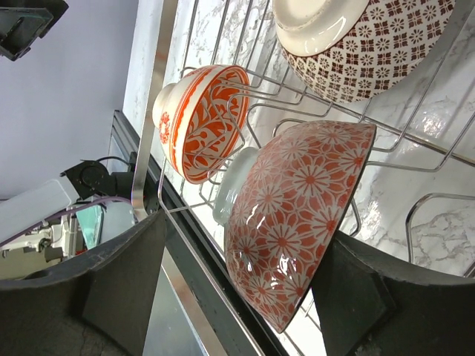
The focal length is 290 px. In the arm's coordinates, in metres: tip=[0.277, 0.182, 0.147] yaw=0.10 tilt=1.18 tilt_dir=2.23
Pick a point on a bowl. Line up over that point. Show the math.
Bowl: pixel (198, 125)
Where the gripper would land: (367, 207)
Gap right in the picture ≈ -0.100 m
Gap up in the picture ≈ 0.071 m
Picture right, in the arm's axes = (cos(yaw), sin(yaw)) = (cos(0.10), sin(0.10)) = (0.995, 0.100)
Picture up, in the arm's axes = (-sin(yaw), cos(yaw)) = (-0.100, 0.995)
Move = gap right * picture right + gap up * picture up = -0.100 * (0.995, 0.100) + 0.071 * (-0.100, 0.995) = (-0.107, 0.061) m
Target = tip + move = (0.277, 0.182) + (-0.107, 0.061) = (0.170, 0.243) m
Length of the move = sqrt((-0.107)^2 + 0.061^2) = 0.123 m
Already lined up (within 0.02 m)? 0.123 >= 0.02, so no
